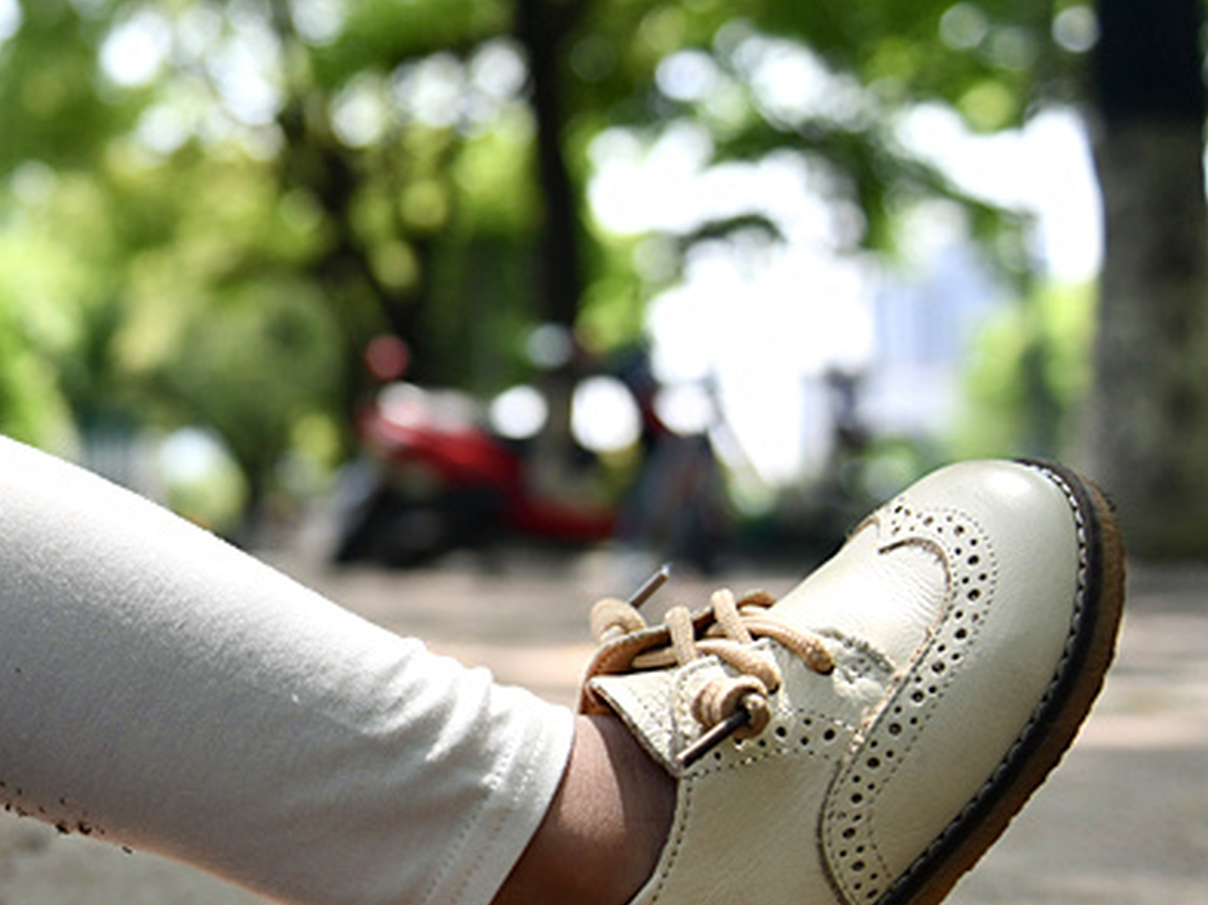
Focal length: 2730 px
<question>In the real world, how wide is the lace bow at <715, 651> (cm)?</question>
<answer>5.1 centimetres</answer>
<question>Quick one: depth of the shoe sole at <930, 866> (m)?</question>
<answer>0.581 metres</answer>
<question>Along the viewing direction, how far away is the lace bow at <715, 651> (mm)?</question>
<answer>594 millimetres</answer>
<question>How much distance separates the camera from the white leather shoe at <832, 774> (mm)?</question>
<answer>581 millimetres</answer>
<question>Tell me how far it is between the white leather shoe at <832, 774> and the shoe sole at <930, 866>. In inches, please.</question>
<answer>1.1 inches</answer>
